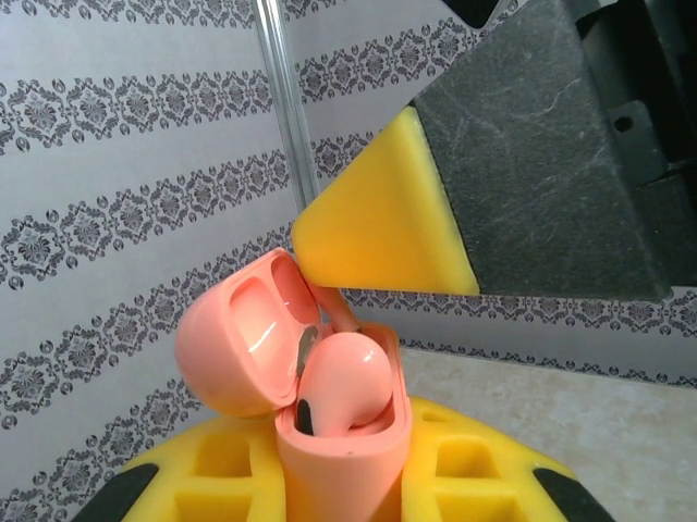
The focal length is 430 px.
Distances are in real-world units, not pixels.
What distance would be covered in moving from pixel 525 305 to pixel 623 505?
0.321 meters

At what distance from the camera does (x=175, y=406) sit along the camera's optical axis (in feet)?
2.011

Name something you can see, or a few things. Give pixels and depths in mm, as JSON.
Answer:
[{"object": "coral-red charging case", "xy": [338, 468], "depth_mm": 65}]

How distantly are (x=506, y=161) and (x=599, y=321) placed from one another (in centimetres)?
67.5

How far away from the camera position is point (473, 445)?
7.7 centimetres

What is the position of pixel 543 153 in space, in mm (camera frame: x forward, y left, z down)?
(72, -34, -19)

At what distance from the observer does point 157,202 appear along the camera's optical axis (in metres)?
0.582

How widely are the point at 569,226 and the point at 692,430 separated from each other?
582mm

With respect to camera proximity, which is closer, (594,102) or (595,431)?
(594,102)

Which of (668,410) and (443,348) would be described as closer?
(668,410)

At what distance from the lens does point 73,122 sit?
1.611ft

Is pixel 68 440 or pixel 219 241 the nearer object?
pixel 68 440

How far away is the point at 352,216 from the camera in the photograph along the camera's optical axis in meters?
0.084

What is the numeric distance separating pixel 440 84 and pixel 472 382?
62.7 centimetres

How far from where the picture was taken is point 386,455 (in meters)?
0.066

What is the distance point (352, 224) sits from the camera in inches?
3.31

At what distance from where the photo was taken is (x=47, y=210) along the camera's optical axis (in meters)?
0.471

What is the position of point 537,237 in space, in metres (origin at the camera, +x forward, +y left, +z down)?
(0.073, -0.033, -0.005)
